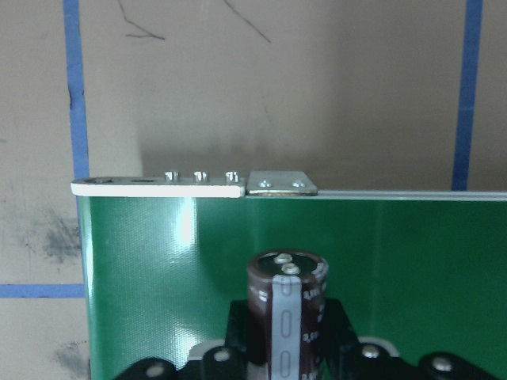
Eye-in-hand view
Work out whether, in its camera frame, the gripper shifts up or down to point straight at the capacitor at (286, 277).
up

